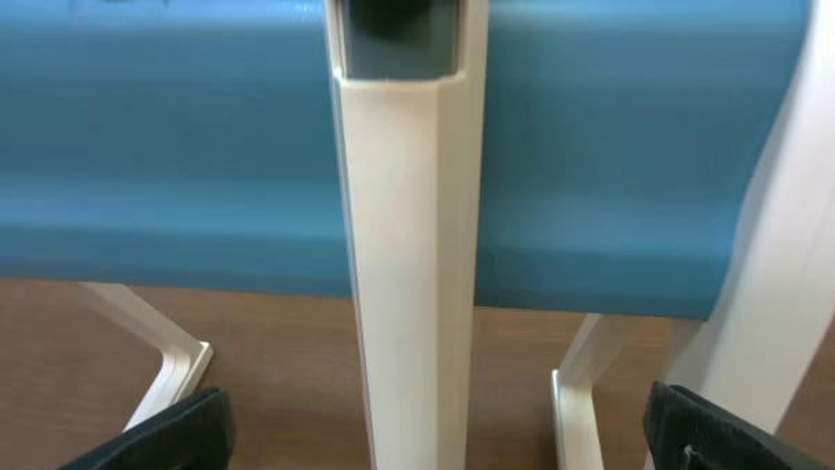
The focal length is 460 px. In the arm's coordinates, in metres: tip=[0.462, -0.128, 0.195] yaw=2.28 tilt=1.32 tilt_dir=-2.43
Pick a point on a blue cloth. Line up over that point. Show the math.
Blue cloth: pixel (171, 180)
Going straight down, the gripper lands at: (442, 398)
Error right in the image ≈ -0.072 m
Error up in the image ≈ 0.046 m
Image right, in the arm's axes = (cos(yaw), sin(yaw)) = (cos(2.28), sin(2.28)) = (-0.651, 0.759)
Image up, in the arm's axes = (-sin(yaw), cos(yaw)) = (-0.759, -0.651)
Move = error right × image right + error up × image up = -0.072 × (-0.651, 0.759) + 0.046 × (-0.759, -0.651) = (0.012, -0.085) m
New position = tip + move = (0.462, -0.128) + (0.012, -0.085) = (0.474, -0.213) m
Distance to move = √(0.012² + (-0.085)²) = 0.086 m
Lined up before moving (within 0.02 m)? 0.086 ≥ 0.02, so no
